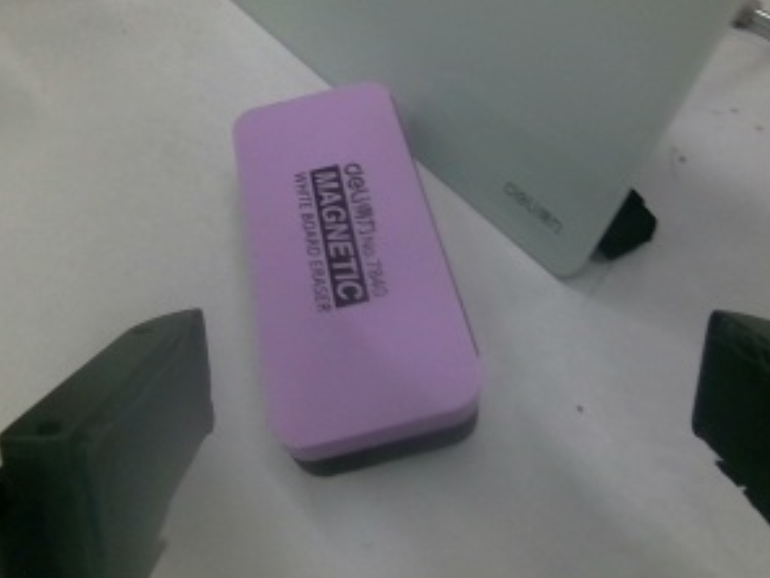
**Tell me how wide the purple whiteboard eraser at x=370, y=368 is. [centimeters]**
Best guess: 4.8 centimeters.

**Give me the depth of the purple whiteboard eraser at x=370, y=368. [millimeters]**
Around 129 millimeters.

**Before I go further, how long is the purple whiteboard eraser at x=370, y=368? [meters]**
0.110 meters or so.

